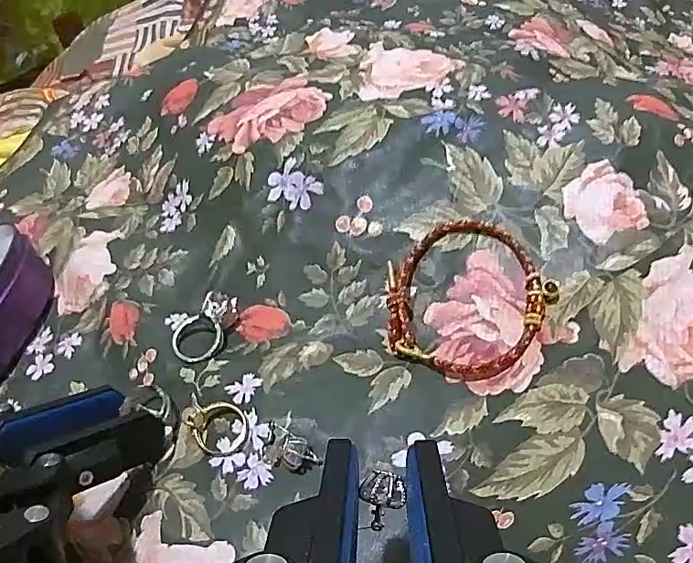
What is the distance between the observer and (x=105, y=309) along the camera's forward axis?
0.783 feet

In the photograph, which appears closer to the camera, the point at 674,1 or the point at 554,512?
the point at 554,512

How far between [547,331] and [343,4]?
0.48 meters

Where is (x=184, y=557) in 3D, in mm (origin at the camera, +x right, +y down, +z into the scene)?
(-52, 87, 159)

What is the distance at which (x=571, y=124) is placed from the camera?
0.22m

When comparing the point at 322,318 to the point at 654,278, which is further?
the point at 322,318

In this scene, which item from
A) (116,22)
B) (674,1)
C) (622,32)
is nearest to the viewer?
(622,32)

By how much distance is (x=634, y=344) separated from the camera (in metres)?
0.16

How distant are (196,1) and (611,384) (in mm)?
1059

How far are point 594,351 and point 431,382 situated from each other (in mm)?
57

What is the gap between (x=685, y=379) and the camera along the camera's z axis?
138 millimetres

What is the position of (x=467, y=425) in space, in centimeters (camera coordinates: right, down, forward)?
(3.9, 4.6, 17.6)

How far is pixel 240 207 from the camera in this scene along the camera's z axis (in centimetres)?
25.2

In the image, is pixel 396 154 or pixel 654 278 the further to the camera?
pixel 396 154

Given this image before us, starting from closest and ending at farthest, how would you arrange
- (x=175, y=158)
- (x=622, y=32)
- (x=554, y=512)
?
(x=554, y=512) < (x=175, y=158) < (x=622, y=32)

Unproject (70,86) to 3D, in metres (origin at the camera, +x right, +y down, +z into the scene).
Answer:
(-0.532, -0.383, 0.954)

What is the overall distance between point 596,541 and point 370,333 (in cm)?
11.6

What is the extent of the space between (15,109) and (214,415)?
3.029 ft

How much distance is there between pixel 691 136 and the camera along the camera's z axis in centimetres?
20.7

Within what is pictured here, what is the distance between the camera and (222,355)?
21.4cm

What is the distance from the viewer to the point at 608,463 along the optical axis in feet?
0.44

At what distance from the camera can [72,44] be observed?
1.09m

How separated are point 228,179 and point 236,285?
56 millimetres
